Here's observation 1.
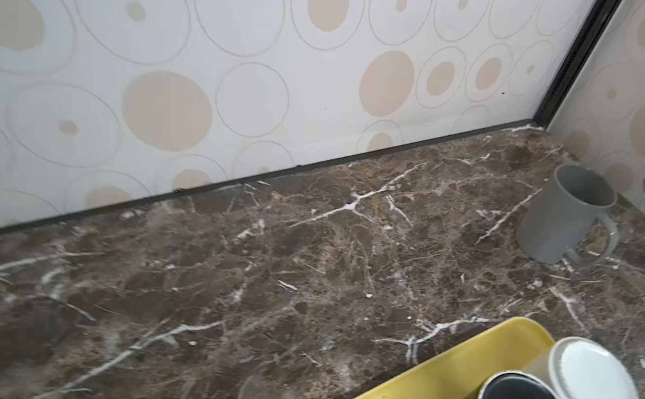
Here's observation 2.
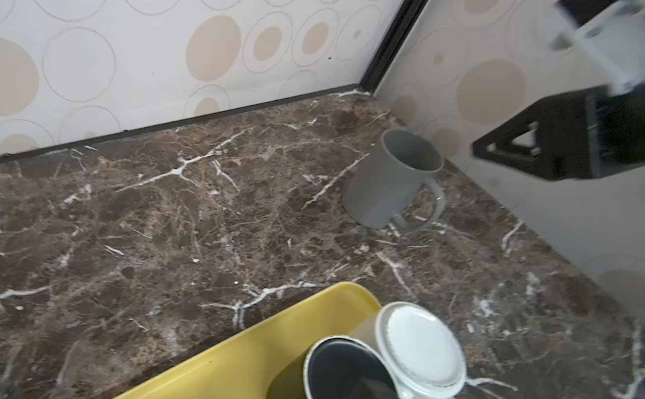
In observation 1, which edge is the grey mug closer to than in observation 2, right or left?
right
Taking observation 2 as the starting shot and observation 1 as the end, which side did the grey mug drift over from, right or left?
left
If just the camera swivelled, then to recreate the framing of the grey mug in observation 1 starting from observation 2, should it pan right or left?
left
